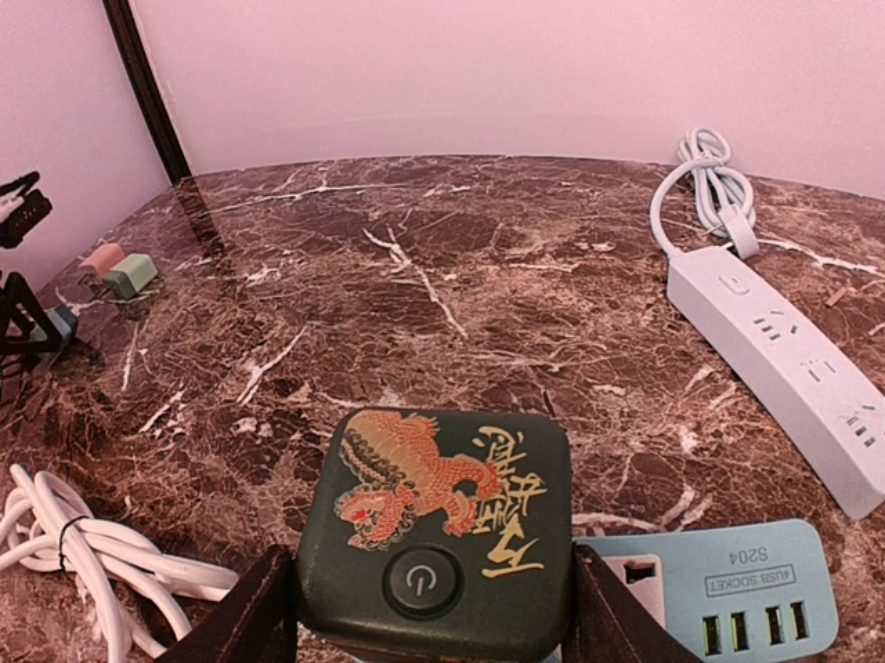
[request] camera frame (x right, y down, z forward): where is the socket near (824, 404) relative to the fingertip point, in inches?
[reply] (6.6, -0.8, 2.3)
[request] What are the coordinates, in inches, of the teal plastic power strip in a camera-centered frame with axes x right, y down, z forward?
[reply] (3.9, 3.2, 4.3)
